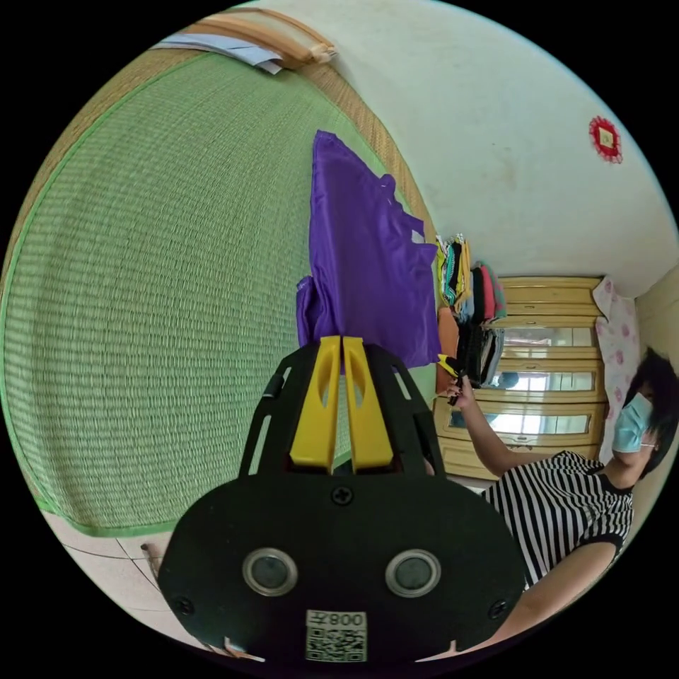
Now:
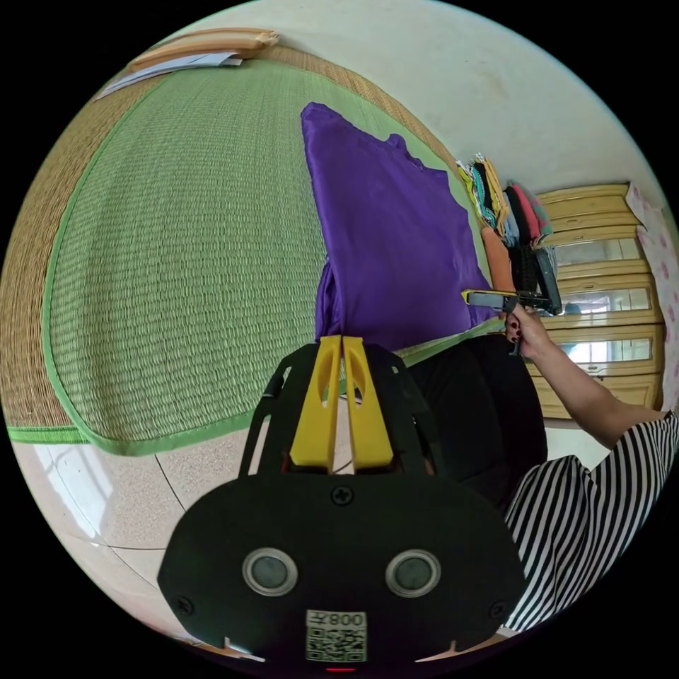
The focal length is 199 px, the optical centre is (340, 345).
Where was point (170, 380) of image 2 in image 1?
[125, 490]
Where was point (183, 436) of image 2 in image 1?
[140, 529]
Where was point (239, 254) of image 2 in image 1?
[187, 375]
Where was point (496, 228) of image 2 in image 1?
[453, 306]
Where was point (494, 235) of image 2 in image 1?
[449, 313]
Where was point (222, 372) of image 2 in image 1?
[170, 487]
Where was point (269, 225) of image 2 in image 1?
[224, 340]
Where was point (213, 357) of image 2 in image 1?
[162, 475]
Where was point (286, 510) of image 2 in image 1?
on the gripper
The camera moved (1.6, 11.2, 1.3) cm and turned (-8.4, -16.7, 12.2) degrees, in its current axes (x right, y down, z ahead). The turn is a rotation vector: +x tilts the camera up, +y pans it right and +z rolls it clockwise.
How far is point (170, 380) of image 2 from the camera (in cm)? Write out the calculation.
Match in image 1: (125, 490)
Lens distortion: too large to triangulate
Depth: about 12.6 cm
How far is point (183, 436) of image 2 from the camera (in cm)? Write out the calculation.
Match in image 1: (140, 529)
Lens distortion: too large to triangulate
Depth: about 12.9 cm
